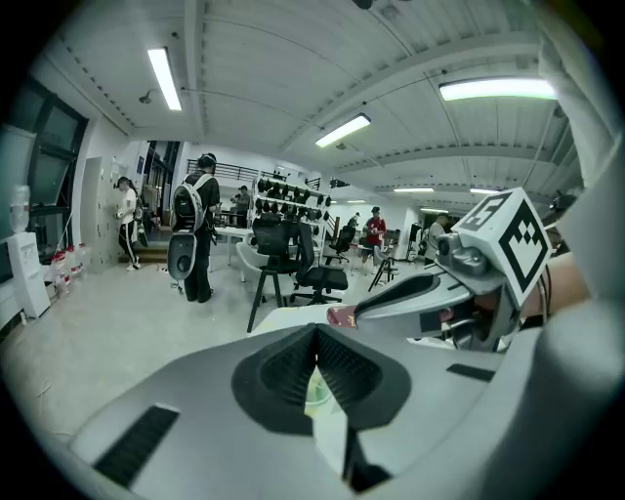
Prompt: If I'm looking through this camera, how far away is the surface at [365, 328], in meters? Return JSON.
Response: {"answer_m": 0.14}

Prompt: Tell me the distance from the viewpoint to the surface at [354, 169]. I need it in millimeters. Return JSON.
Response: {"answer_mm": 3646}

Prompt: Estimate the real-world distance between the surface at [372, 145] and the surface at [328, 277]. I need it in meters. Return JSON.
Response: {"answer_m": 2.91}

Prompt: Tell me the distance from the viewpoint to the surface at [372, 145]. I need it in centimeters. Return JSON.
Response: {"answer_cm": 259}

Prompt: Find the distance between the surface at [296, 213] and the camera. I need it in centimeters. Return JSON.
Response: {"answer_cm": 351}

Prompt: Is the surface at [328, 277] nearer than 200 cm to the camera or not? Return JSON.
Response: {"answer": true}

